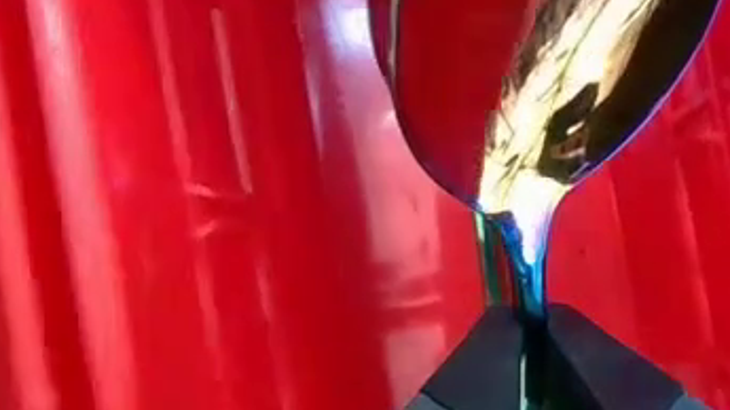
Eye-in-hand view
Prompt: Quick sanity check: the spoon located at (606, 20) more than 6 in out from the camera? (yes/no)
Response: No

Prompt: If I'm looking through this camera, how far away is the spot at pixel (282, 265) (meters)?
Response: 0.152 m

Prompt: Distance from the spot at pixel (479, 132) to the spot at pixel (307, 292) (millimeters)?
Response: 79 mm

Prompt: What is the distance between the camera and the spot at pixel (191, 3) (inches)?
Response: 5.4 in

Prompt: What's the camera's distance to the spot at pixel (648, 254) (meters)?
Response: 0.160 m

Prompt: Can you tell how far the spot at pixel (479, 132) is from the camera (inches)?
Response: 3.8 in

